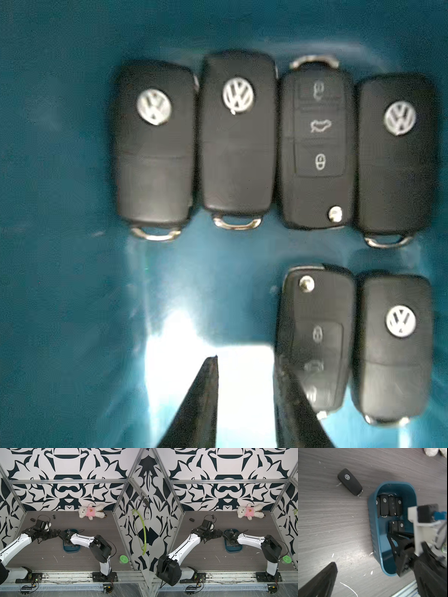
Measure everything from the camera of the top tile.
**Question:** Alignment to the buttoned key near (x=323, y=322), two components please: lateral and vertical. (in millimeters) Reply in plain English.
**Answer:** The gripper is lined up with the buttoned key near (x=323, y=322) once it moves 26 millimetres to the right and 14 millimetres up.

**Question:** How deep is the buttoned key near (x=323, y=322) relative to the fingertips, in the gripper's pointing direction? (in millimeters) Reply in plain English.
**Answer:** Along the gripper's pointing direction, the buttoned key near (x=323, y=322) lies ahead of the fingertips by 8 millimetres.

